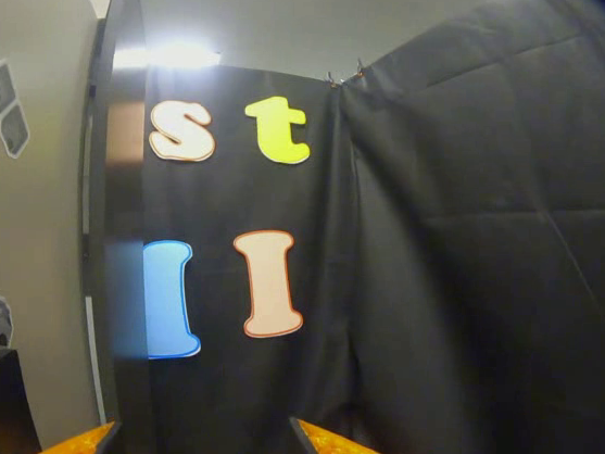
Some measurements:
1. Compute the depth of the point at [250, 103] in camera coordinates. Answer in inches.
Roughly 41.9 in.
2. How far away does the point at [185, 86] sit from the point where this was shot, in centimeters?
Roughly 95.5 cm.
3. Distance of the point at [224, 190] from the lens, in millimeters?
Depth: 931 mm.
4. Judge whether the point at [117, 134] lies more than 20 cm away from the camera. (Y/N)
Y.
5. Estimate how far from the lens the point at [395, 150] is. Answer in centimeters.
It's about 97.3 cm away.
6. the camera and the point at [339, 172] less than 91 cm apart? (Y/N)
N.
